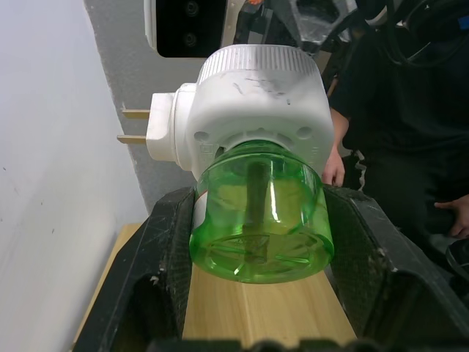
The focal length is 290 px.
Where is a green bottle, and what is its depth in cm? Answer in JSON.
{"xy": [261, 230], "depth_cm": 6.9}
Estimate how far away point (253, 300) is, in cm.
32.1
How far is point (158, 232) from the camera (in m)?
0.068
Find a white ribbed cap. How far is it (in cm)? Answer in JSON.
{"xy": [243, 56], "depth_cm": 10.0}
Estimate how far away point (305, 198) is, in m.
0.076
